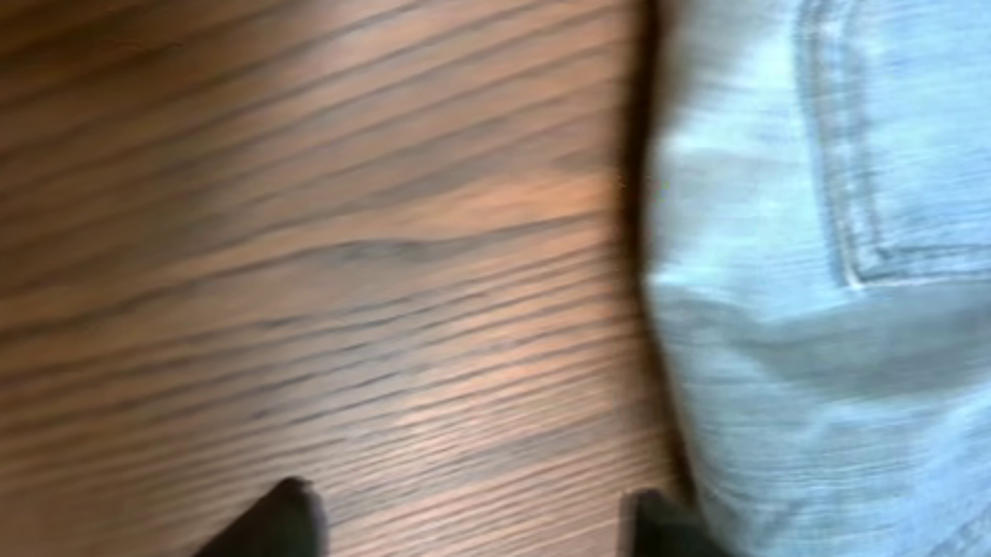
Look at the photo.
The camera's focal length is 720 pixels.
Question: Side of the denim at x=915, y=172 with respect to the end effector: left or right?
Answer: right

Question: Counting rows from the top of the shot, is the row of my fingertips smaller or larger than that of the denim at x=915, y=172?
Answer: larger

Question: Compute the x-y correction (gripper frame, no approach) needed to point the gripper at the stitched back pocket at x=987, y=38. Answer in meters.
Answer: 0.125m right, 0.045m up

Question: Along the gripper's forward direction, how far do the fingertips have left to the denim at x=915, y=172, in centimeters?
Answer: approximately 10.0cm

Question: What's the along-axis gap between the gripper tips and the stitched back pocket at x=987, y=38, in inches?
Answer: approximately 4.2in

